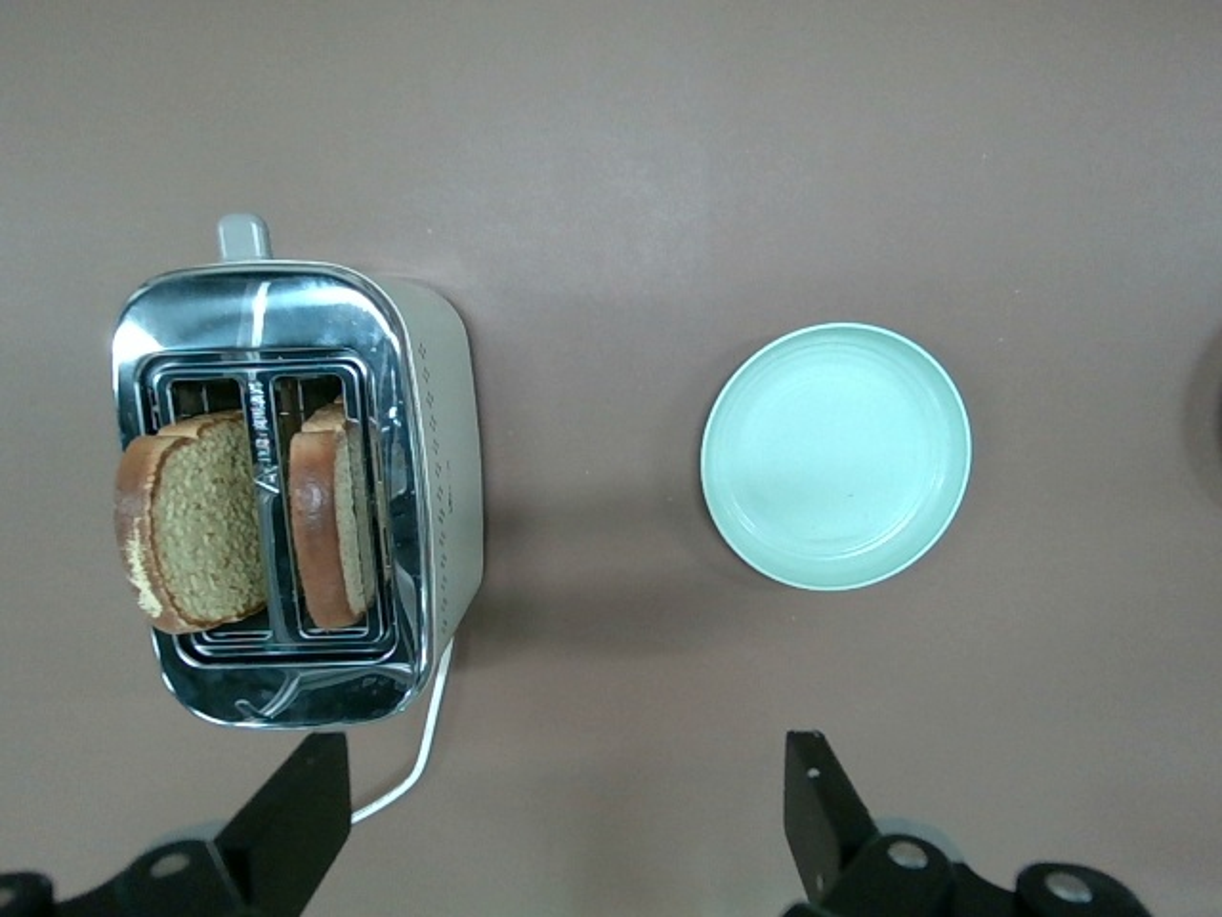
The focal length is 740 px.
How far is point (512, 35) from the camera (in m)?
0.506
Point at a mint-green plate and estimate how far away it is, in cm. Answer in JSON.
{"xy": [837, 434], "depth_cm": 55.4}
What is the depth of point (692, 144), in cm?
52.0
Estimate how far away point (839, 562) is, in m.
0.569
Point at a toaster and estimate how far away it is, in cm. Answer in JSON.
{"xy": [273, 339], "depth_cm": 36.2}
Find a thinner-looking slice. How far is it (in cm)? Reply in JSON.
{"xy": [184, 486], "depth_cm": 35.3}
